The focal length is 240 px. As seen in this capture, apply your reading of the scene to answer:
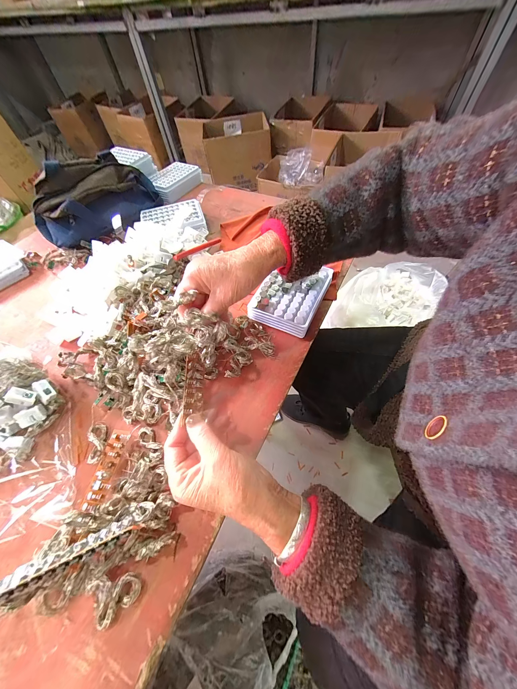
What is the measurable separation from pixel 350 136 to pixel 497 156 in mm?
1365

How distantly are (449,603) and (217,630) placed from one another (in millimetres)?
458

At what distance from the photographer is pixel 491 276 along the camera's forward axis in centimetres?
17.1

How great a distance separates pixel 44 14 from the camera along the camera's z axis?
1.25 m

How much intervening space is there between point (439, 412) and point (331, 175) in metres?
1.16

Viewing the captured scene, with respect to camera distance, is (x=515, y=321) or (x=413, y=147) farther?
(x=413, y=147)

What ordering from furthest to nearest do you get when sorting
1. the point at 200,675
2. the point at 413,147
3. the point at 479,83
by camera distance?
the point at 479,83, the point at 200,675, the point at 413,147

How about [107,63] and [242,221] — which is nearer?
[242,221]

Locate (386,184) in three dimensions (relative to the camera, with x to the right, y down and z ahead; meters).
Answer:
(0.137, -0.172, 0.258)

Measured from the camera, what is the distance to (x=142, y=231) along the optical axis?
45.0cm

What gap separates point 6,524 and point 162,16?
181.2cm

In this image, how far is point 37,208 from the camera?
18.41 inches

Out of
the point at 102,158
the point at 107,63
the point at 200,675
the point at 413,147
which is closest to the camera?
the point at 413,147

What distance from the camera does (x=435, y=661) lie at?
0.18 m

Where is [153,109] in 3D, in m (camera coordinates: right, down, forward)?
(-0.615, -1.380, 1.415)

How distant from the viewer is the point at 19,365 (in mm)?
308

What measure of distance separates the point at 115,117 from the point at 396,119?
187.4 cm

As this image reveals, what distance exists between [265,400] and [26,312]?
461mm

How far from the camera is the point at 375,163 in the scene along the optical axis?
0.859 ft

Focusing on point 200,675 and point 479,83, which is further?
point 479,83

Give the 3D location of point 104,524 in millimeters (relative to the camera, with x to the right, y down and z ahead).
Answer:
(-149, 174, 232)

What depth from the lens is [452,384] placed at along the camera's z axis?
20.6cm

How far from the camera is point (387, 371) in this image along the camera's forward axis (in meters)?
0.40
